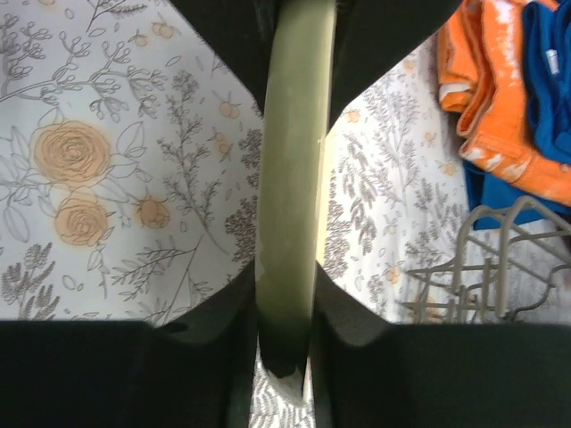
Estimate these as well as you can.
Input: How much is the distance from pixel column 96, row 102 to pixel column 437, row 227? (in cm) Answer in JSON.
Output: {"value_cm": 30.7}
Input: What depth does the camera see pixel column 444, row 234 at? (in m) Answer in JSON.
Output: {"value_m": 0.348}
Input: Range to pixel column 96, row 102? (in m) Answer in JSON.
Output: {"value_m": 0.214}
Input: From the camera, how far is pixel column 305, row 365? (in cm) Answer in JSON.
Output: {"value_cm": 9.5}
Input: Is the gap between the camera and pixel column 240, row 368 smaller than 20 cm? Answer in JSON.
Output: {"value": true}
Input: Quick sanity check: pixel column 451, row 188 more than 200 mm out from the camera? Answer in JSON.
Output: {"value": true}
